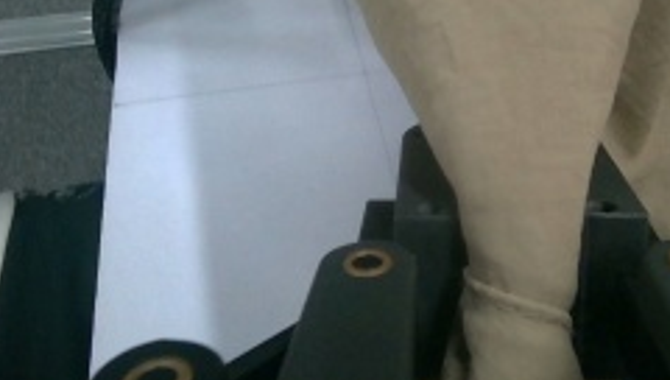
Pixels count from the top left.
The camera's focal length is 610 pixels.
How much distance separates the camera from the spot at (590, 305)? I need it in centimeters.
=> approximately 8 cm
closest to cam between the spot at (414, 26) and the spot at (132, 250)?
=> the spot at (414, 26)
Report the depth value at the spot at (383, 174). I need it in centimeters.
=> approximately 25 cm
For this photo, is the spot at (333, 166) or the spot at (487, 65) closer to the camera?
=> the spot at (487, 65)
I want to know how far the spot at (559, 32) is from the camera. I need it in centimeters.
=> approximately 8 cm
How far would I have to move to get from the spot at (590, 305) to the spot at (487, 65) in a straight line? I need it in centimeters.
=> approximately 4 cm
